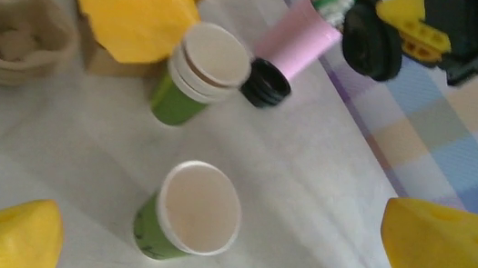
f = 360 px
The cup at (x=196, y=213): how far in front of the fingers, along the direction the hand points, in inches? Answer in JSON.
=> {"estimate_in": 7.9}
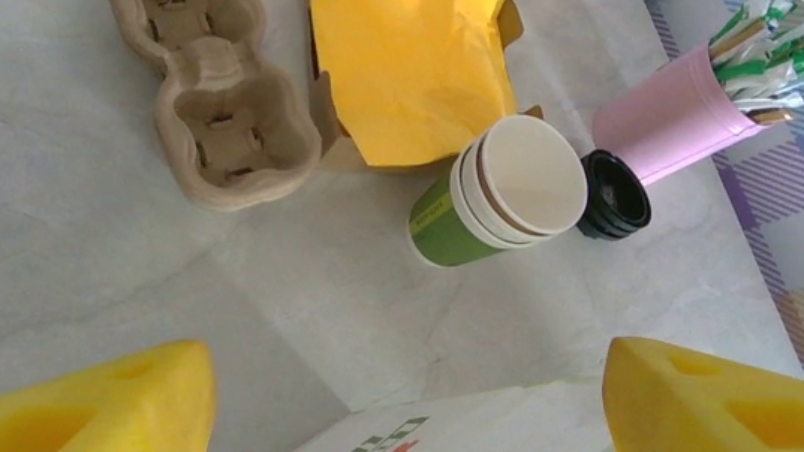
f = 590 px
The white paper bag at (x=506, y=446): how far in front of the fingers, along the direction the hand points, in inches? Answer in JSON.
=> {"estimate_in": 2.9}
